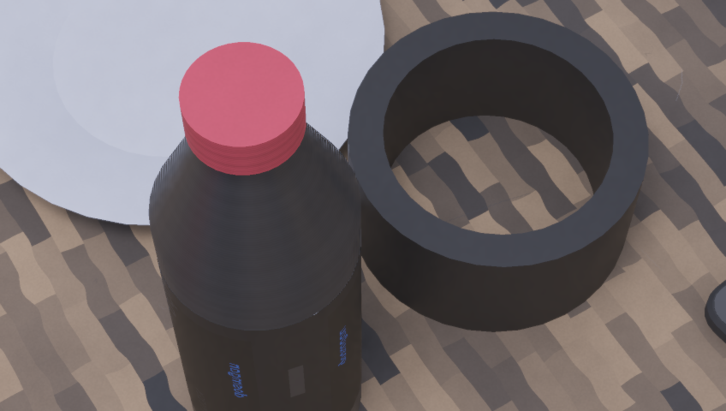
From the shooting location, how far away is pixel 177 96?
59.4 cm

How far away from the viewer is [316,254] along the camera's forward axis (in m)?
0.42

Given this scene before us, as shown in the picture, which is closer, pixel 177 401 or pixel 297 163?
pixel 297 163

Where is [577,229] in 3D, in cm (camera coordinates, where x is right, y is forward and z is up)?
(6.8, 51.6, -0.8)

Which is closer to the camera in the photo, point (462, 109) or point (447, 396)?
point (447, 396)

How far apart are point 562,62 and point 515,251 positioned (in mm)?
76

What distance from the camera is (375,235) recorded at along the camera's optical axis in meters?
0.54

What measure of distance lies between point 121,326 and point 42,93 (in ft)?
0.32

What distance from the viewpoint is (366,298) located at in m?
0.56

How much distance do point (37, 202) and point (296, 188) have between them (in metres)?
0.20

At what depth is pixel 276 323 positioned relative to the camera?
17.02 inches

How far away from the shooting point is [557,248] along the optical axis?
51.3 centimetres

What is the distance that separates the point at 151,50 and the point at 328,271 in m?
0.21

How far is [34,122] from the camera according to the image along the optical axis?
58.1 cm

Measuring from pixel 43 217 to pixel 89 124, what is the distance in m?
0.04

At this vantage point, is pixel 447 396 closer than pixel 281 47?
Yes

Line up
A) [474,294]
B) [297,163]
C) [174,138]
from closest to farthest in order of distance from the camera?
[297,163], [474,294], [174,138]

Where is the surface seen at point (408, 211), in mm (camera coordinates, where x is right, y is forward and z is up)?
(15, 520, -2)

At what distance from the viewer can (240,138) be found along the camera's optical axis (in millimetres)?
380

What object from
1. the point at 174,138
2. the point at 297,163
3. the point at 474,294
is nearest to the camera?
the point at 297,163

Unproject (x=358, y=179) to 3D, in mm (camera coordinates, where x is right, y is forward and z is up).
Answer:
(-2, 526, 8)

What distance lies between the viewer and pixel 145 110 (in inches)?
23.28

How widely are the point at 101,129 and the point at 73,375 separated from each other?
0.312 feet
